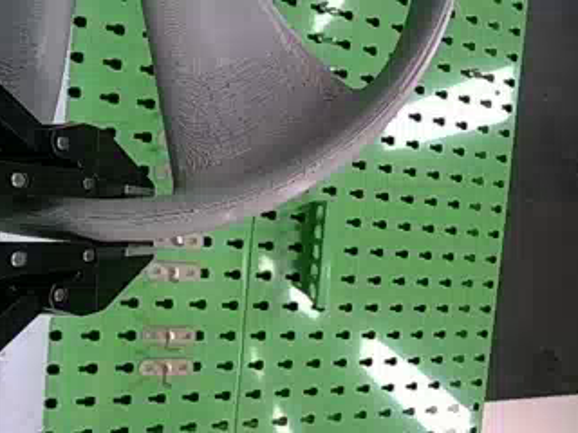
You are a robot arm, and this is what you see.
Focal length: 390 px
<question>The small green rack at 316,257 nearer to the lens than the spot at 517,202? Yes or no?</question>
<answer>yes</answer>
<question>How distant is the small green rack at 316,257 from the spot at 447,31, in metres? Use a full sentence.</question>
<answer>The small green rack at 316,257 lies at a distance from the spot at 447,31 of about 0.478 meters.</answer>
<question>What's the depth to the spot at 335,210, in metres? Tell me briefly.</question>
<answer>The depth of the spot at 335,210 is 0.586 meters.</answer>
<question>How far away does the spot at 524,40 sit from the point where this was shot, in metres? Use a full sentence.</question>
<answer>Seen from the camera, the spot at 524,40 lies at a depth of 0.804 meters.</answer>
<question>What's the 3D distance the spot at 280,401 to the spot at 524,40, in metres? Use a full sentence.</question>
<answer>Measured in 3D, the distance from the spot at 280,401 to the spot at 524,40 is 0.875 meters.</answer>
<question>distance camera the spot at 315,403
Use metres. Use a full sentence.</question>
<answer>In camera coordinates, the spot at 315,403 has a depth of 0.666 meters.</answer>
